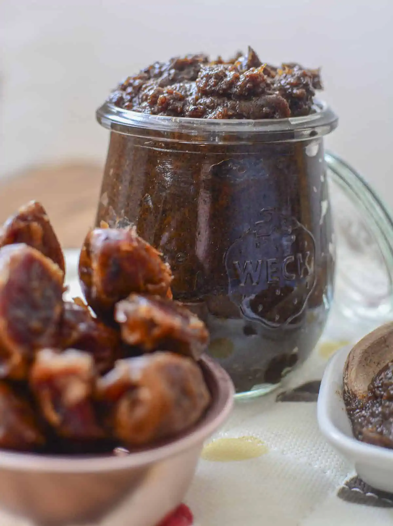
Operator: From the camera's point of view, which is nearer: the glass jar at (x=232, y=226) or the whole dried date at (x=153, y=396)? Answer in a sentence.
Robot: Looking at the glass jar at (x=232, y=226) and the whole dried date at (x=153, y=396), what sits nearer the lens is the whole dried date.
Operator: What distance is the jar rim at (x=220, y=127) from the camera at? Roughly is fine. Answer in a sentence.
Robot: The estimated depth of the jar rim at (x=220, y=127) from the camera is 270 millimetres.
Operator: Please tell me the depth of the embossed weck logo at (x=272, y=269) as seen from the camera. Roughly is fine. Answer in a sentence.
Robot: The camera sees the embossed weck logo at (x=272, y=269) at a depth of 287 millimetres.
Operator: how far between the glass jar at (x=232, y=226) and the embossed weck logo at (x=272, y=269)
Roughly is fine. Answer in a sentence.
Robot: Taking depth into account, the glass jar at (x=232, y=226) and the embossed weck logo at (x=272, y=269) are 18 millimetres apart.
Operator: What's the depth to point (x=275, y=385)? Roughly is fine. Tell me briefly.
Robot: Point (x=275, y=385) lies at roughly 314 millimetres from the camera.
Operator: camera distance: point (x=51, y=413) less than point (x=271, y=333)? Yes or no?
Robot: Yes
